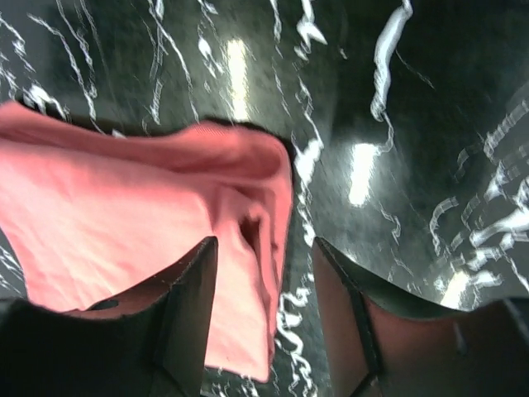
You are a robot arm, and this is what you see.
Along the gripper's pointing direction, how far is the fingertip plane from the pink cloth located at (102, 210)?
About 58 mm.

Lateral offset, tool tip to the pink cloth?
I'd say 113 mm to the left.

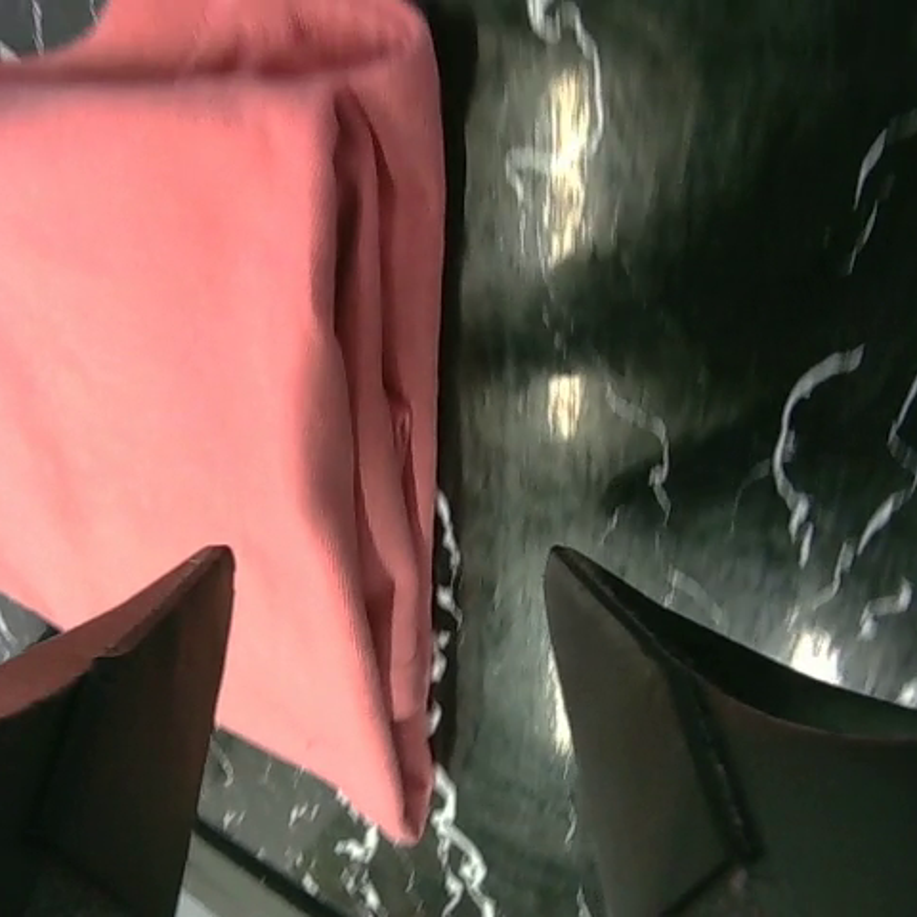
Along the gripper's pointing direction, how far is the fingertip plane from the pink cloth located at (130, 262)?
About 58 mm.

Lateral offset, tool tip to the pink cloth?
I'd say 56 mm to the left.

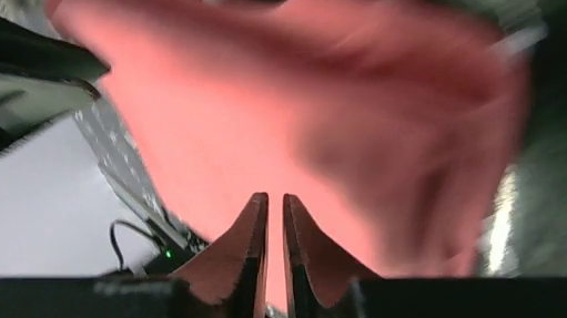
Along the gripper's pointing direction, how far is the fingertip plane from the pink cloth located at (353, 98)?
About 15 mm.

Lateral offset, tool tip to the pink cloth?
I'd say 24 mm to the right.

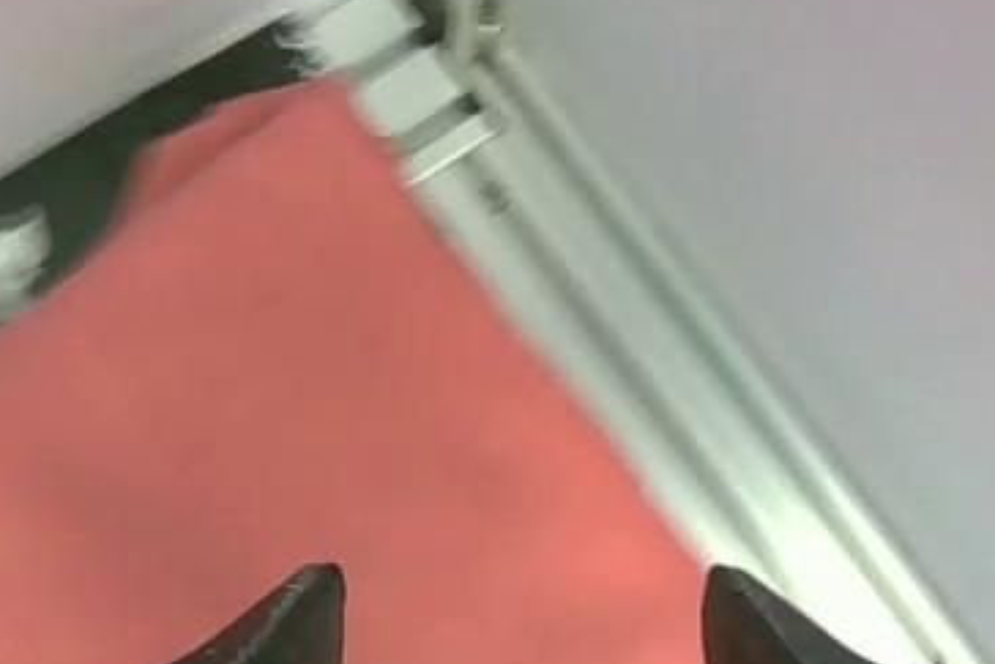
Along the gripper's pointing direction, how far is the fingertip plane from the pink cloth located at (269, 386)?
About 149 mm.

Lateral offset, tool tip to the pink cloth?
I'd say 79 mm to the left.

